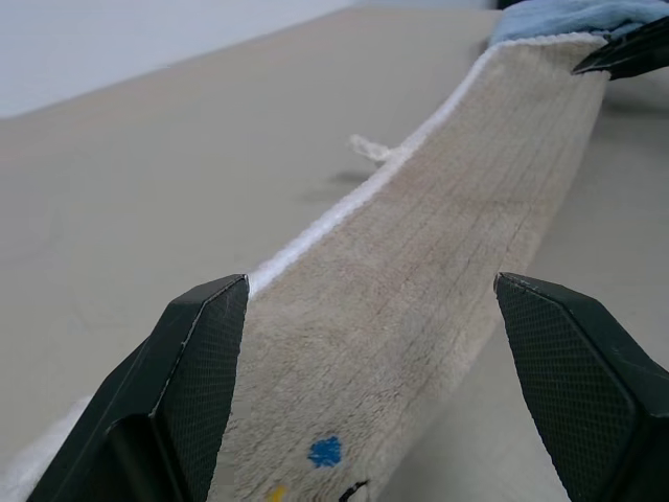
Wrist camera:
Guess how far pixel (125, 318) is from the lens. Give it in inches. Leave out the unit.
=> 7.9
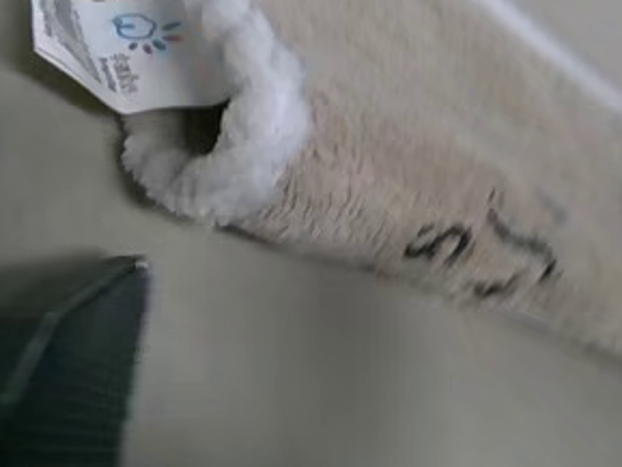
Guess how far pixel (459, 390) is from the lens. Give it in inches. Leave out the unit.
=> 6.3
